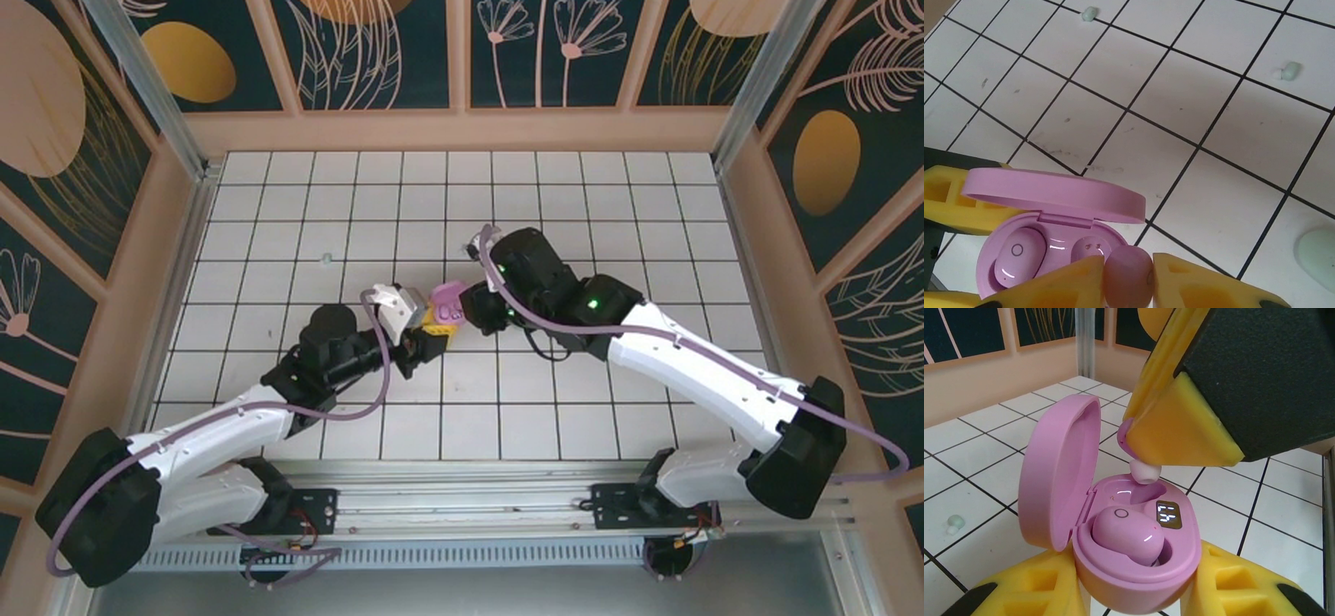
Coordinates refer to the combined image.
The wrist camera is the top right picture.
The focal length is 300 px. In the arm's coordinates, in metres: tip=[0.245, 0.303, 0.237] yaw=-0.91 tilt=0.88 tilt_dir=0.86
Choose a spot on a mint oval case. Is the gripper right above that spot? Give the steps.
Mint oval case: pixel (1331, 259)
Where the gripper would land: (1128, 270)
Offset right in the picture ~ 0.125 m
Offset up in the picture ~ 0.012 m
Picture right, in the arm's axes = (cos(yaw), sin(yaw)) = (cos(-0.91), sin(-0.91)) = (0.614, -0.790)
Picture up, in the arm's axes = (-sin(yaw), cos(yaw)) = (0.790, 0.614)
Move = offset right * picture right + offset up * picture up = 0.125 * (0.614, -0.790) + 0.012 * (0.790, 0.614) = (0.086, -0.091) m
Goal = tip + move = (0.245, 0.303) + (0.086, -0.091) = (0.331, 0.212) m
Length of the move = sqrt(0.086**2 + (-0.091)**2) = 0.125 m
Lined up (within 0.02 m)? 0.125 >= 0.02, so no
